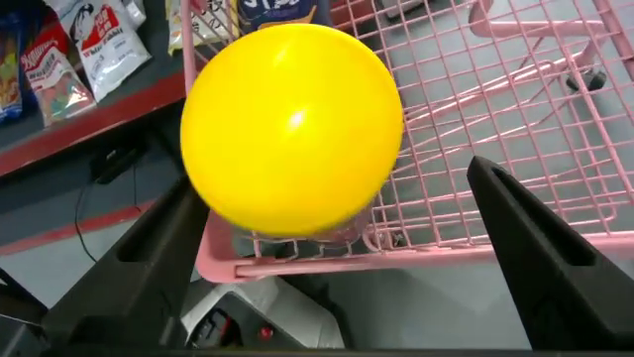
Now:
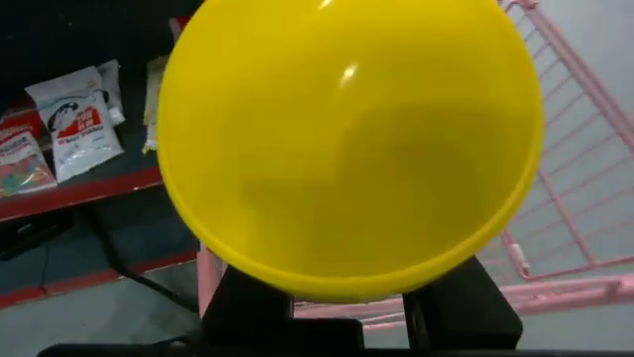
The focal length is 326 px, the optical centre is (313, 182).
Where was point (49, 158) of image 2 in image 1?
[82, 75]
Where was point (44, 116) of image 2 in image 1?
[65, 26]
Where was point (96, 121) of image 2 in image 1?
[114, 23]
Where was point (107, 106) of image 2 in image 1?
[122, 3]
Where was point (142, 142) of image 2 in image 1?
[166, 41]
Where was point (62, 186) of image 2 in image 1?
[104, 105]
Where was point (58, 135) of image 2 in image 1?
[82, 46]
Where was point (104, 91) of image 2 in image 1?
out of view
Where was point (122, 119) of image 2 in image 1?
[142, 18]
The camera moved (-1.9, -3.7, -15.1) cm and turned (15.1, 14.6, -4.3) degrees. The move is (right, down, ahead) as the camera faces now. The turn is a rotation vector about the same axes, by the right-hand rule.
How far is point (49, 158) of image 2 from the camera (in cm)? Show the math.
Same point in image 1: (82, 75)
Lens distortion: small
Without the rotation = (82, 75) rotated by (-15.1, -14.6, 4.3) degrees = (-43, 127)
Disparity in x = -43 − 49 = -92 px
Pixels from centre = -43 − 313 = -356 px
Depth = (focal length × move right − pixels from centre × move ahead) / disparity = (326 × (-1.9) − (-356) × (-15.1)) / (-92) = (-619.4 − 5375.6) / (-92) = -5995 / (-92) = 65.2 cm
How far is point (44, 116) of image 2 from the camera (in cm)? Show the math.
Same point in image 1: (65, 26)
Lens distortion: small
Without the rotation = (65, 26) rotated by (-15.1, -14.6, 4.3) degrees = (-48, 73)
Disparity in x = -48 − 44 = -92 px
Pixels from centre = -48 − 313 = -361 px
Depth = (focal length × move right − pixels from centre × move ahead) / disparity = (326 × (-1.9) − (-361) × (-15.1)) / (-92) = (-619.4 − 5451.1) / (-92) = -6070.5 / (-92) = 66.0 cm
